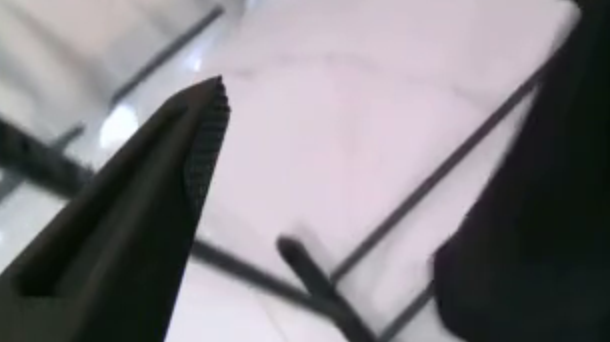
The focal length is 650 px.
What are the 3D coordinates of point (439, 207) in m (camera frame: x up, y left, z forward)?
(-0.064, -0.238, 1.132)

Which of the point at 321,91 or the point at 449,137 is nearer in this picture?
the point at 449,137

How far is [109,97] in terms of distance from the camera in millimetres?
1582

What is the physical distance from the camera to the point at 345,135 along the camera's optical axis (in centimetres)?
129.0

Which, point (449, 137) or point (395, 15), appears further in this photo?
point (395, 15)

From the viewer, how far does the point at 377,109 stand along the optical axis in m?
1.279

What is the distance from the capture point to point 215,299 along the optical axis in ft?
4.184

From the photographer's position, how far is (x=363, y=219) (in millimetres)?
1194

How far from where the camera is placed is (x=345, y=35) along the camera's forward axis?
1396mm

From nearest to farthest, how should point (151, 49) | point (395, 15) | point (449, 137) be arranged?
point (449, 137) < point (395, 15) < point (151, 49)

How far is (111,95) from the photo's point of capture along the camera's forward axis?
1585 millimetres

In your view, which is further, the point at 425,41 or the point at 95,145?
the point at 95,145

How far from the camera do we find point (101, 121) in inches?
62.06

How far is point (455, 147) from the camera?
1165 mm

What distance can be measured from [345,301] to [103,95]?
782mm

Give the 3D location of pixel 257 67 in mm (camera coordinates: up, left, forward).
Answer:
(232, 100, 1471)

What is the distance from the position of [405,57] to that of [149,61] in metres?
0.628

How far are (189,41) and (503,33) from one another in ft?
2.457

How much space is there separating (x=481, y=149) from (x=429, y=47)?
0.265m

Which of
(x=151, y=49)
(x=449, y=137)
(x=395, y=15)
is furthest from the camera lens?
(x=151, y=49)

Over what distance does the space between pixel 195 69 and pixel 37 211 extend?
46.7cm

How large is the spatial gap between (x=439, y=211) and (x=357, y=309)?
0.217 metres

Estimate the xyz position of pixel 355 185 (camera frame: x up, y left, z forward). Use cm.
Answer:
(-2.6, -9.9, 123.1)
